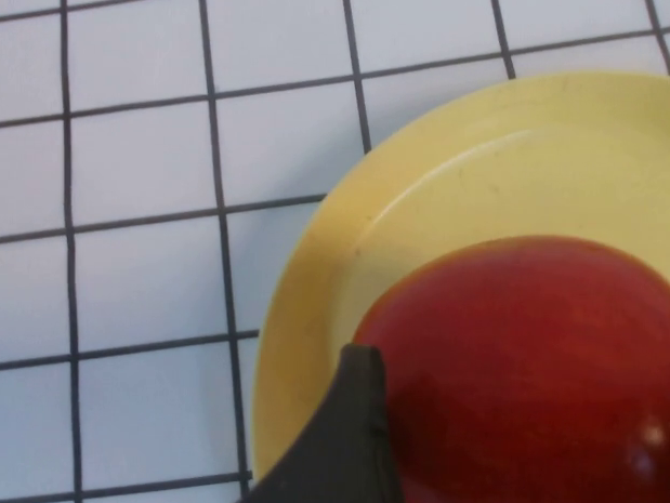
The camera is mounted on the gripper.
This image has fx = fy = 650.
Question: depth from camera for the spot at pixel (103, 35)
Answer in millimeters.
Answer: 238

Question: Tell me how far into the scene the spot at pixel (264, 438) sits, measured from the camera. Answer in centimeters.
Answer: 17.9

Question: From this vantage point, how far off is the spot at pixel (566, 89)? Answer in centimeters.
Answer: 20.2

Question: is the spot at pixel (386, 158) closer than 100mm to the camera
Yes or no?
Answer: No

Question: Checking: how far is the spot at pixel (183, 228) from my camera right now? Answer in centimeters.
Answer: 21.7

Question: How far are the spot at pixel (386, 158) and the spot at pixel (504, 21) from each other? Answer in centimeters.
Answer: 6.8

